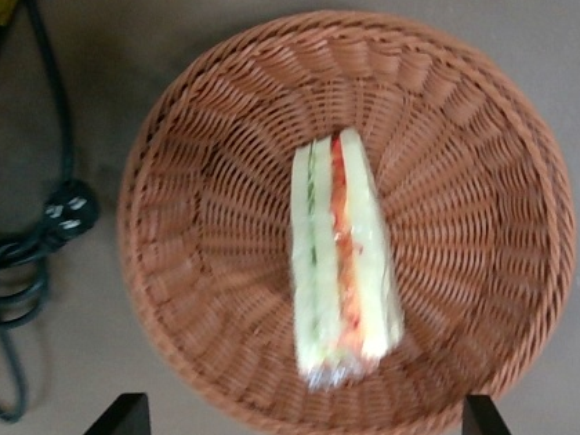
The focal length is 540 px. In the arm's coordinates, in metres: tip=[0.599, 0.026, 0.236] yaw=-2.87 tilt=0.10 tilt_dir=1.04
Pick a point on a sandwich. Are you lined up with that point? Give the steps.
Sandwich: at (344, 257)
Where the gripper would land: (344, 267)
Gap right in the image ≈ -0.001 m
Gap up in the image ≈ 0.004 m
Image right, in the arm's axes = (cos(yaw), sin(yaw)) = (cos(-2.87), sin(-2.87)) = (-0.963, -0.268)
Image up, in the arm's axes = (-sin(yaw), cos(yaw)) = (0.268, -0.963)
Move = gap right · image right + gap up · image up = -0.001 · (-0.963, -0.268) + 0.004 · (0.268, -0.963) = (0.002, -0.004) m
New position = tip + move = (0.599, 0.026) + (0.002, -0.004) = (0.601, 0.022) m
Length of the move = √(0.002² + (-0.004)²) = 0.004 m
Lined up (within 0.02 m)? 0.004 < 0.02, so yes
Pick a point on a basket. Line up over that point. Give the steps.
Basket: at (485, 141)
Where the gripper would land: (344, 267)
Gap right in the image ≈ 0.087 m
Gap up in the image ≈ 0.063 m
Image right, in the arm's axes = (cos(yaw), sin(yaw)) = (cos(-2.87), sin(-2.87)) = (-0.963, -0.268)
Image up, in the arm's axes = (-sin(yaw), cos(yaw)) = (0.268, -0.963)
Move = gap right · image right + gap up · image up = 0.087 · (-0.963, -0.268) + 0.063 · (0.268, -0.963) = (-0.067, -0.084) m
New position = tip + move = (0.599, 0.026) + (-0.067, -0.084) = (0.532, -0.058) m
Length of the move = √((-0.067)² + (-0.084)²) = 0.107 m
Lined up before the move (within 0.02 m)? 0.107 ≥ 0.02, so no
